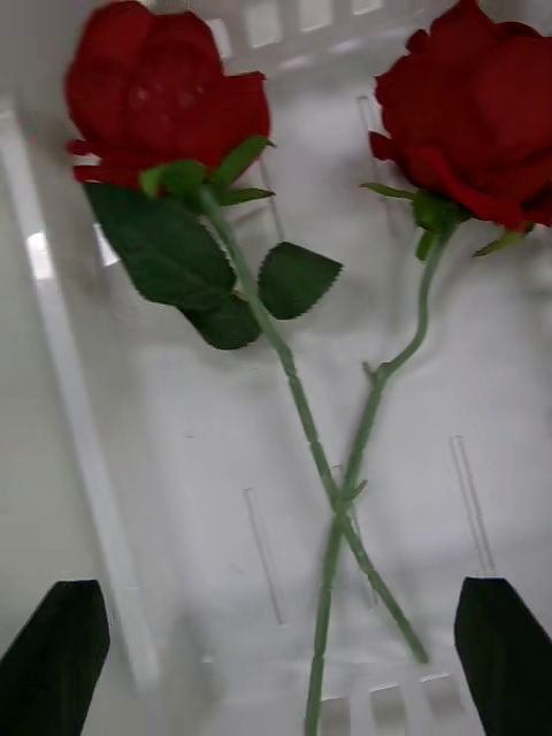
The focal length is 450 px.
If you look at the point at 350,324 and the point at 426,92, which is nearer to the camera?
the point at 426,92

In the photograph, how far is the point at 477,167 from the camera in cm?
16.7

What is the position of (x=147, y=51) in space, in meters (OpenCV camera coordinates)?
(-0.045, -0.116, 0.163)

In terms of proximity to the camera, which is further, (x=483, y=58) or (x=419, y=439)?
(x=419, y=439)

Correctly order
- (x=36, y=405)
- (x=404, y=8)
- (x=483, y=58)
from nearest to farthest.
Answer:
(x=483, y=58)
(x=404, y=8)
(x=36, y=405)

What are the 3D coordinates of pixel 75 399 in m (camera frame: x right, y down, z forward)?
(-0.091, 0.014, 0.210)

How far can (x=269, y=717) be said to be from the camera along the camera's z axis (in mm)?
217

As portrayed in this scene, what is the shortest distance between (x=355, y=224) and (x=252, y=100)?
8.1 centimetres

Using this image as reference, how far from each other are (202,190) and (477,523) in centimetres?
20.0

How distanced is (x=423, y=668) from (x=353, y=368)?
5.95 inches

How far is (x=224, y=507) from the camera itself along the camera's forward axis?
0.23 metres

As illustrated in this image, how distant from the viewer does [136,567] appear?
21.1cm

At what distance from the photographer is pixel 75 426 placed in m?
0.21

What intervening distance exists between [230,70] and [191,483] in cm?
21.1

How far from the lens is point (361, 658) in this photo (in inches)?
8.91

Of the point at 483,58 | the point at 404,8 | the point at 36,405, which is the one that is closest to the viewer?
the point at 483,58

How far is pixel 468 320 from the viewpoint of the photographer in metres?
0.22

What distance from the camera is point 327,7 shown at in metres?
0.21

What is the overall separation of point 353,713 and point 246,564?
0.273 feet

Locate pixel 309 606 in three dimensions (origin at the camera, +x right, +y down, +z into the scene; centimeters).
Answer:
(2.0, 12.1, 23.0)

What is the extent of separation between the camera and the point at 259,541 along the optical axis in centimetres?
23.2

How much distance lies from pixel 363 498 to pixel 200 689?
13.0cm

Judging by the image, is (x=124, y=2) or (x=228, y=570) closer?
(x=124, y=2)
